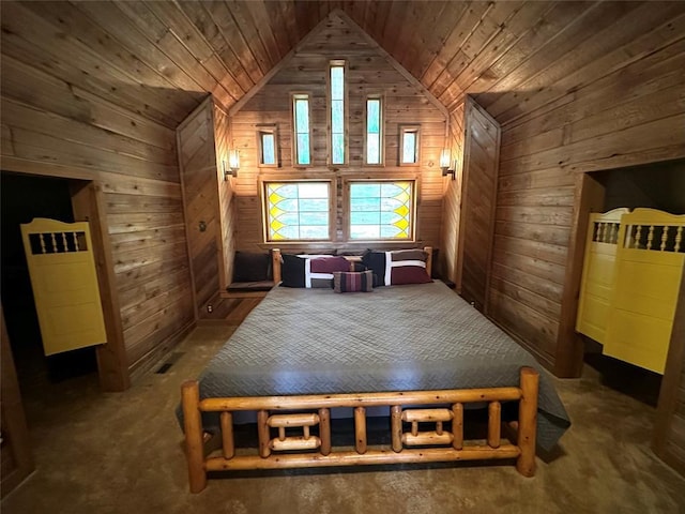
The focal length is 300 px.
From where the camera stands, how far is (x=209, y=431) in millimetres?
1633

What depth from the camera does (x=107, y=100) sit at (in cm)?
219

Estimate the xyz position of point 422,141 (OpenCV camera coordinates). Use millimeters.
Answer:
(1002, -1446, 3715)

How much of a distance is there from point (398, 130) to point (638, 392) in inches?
132

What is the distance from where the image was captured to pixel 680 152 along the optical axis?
1.55 meters

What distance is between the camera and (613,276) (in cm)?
207

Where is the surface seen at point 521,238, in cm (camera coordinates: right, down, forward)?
(176, -18, 290)

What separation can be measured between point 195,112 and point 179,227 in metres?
1.25

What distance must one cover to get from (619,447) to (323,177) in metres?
3.48

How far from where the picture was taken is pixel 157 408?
215 centimetres

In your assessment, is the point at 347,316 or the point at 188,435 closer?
the point at 188,435

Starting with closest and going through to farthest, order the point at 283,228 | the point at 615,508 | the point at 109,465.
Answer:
the point at 615,508, the point at 109,465, the point at 283,228

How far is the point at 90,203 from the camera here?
212 cm

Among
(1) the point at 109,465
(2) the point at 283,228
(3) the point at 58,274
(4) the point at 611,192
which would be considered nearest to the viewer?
(1) the point at 109,465

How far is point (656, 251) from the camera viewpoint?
1.82 metres

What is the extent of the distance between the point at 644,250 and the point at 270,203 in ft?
11.7

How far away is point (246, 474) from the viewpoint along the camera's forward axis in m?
1.60

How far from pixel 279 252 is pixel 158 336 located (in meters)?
1.52

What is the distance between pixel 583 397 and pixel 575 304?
2.27 ft

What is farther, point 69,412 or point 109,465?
point 69,412

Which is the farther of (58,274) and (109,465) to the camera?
(58,274)

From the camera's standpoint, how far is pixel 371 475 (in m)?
1.58

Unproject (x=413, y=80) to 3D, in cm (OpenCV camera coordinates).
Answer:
(86, -213, 357)
